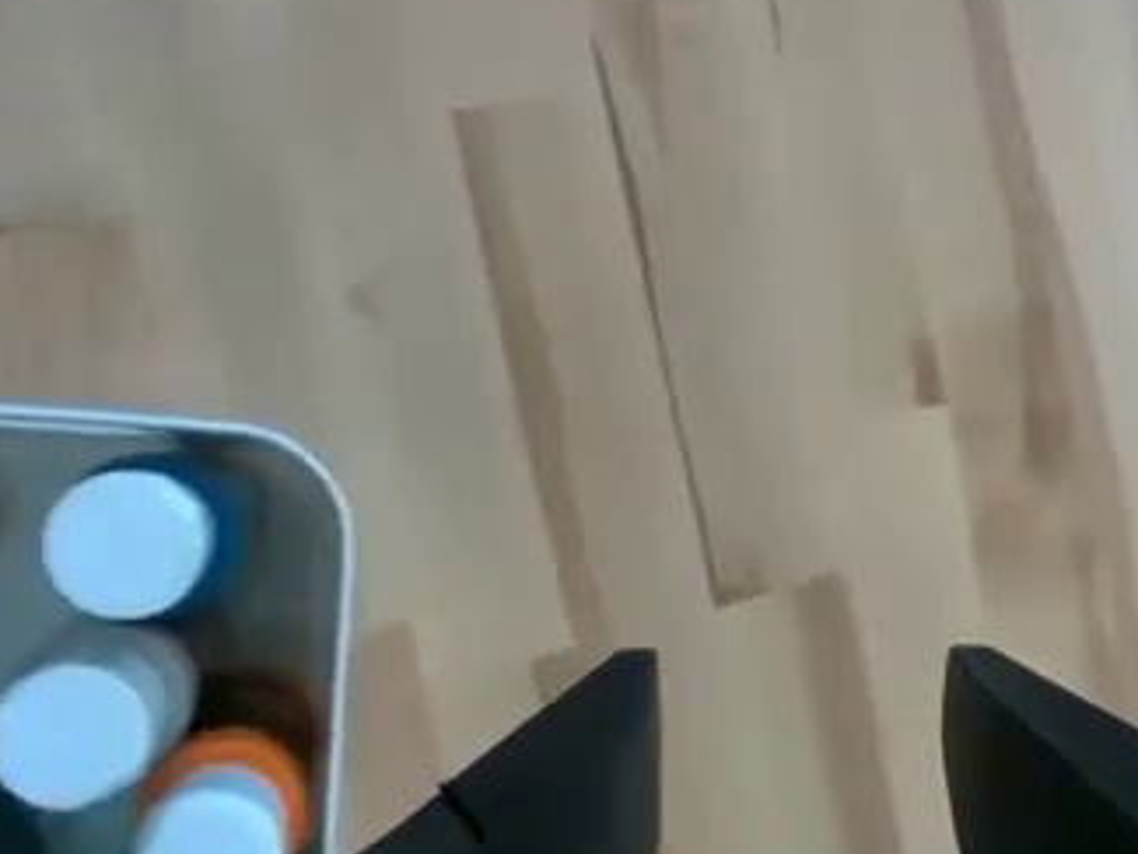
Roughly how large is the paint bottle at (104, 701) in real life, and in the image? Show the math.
Real size: about 4.0 cm
Edge pixels: (13, 793), (169, 637)
Size in pixels = sqrt((169 - 13)^2 + (793 - 637)^2) = 221 px
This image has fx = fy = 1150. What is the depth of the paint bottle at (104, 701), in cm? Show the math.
Distance = focal length * real size / size in pixels = 1150 * 4.0 / 221 = 20.8 cm
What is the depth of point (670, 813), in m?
0.347
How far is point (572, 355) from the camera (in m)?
0.329
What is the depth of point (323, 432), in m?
0.311
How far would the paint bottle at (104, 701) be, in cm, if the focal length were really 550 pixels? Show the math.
Distance = focal length * real size / size in pixels = 550 * 4.0 / 221 = 10.0 cm
